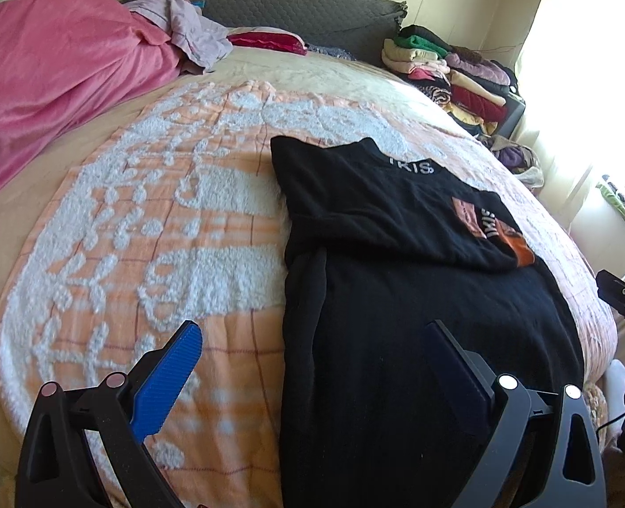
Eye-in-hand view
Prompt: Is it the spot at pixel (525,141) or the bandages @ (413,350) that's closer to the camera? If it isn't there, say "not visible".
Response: not visible

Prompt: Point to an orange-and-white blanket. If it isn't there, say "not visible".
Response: (156,233)

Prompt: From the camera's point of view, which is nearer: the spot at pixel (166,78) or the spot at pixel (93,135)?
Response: It looks like the spot at pixel (93,135) is nearer.

